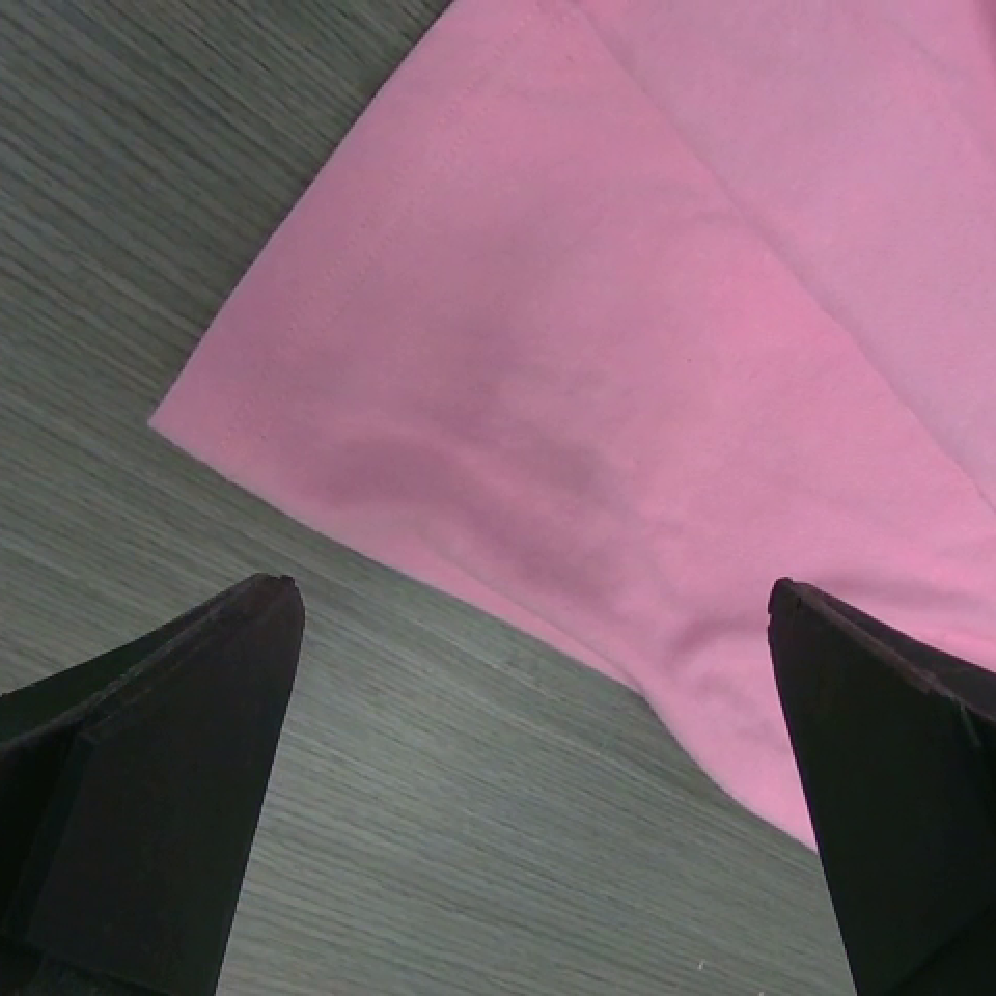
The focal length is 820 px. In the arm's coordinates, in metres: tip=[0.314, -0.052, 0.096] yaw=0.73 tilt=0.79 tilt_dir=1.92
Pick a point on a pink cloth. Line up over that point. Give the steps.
Pink cloth: at (662, 310)
Going straight down, the gripper lands at: (436, 530)
Error right in the picture: about 0.068 m
Error up in the picture: about 0.060 m
Picture right, in the arm's axes = (cos(yaw), sin(yaw)) = (cos(0.73), sin(0.73)) = (0.745, 0.667)
Picture up, in the arm's axes = (-sin(yaw), cos(yaw)) = (-0.667, 0.745)
Move = error right * picture right + error up * picture up = 0.068 * (0.745, 0.667) + 0.060 * (-0.667, 0.745) = (0.011, 0.090) m
New position = tip + move = (0.314, -0.052) + (0.011, 0.090) = (0.325, 0.038) m
Length of the move = sqrt(0.011^2 + 0.090^2) = 0.091 m
Already lined up (within 0.02 m)? 0.091 >= 0.02, so no
